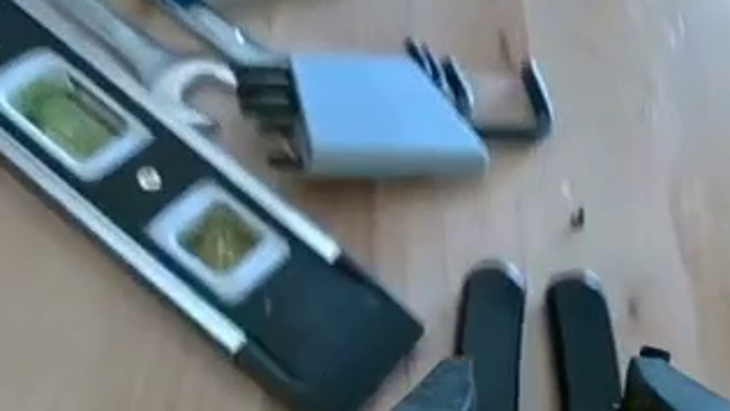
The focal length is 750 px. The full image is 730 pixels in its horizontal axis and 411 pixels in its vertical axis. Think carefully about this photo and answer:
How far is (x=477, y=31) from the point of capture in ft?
0.92

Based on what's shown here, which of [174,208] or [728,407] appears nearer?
[728,407]

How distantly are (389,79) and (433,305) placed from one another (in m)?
0.07

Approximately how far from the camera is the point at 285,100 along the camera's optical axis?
23.4cm

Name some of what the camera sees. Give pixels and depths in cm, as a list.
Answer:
- pliers [493, 363]: 20.2 cm

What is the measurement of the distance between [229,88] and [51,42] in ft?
0.16

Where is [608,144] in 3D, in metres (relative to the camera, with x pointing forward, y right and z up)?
(0.257, 0.086, 0.022)

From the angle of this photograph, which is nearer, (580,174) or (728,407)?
(728,407)

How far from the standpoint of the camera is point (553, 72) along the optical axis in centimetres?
27.2

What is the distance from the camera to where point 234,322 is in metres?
0.20

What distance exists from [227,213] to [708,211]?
0.523 feet

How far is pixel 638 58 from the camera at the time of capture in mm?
282

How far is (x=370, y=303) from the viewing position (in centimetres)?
20.2

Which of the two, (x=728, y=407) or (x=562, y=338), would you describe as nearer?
(x=728, y=407)

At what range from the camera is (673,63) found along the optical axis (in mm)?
283

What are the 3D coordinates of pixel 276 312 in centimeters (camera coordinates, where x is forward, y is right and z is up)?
(19.7, -2.2, -2.8)

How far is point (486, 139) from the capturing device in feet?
0.82
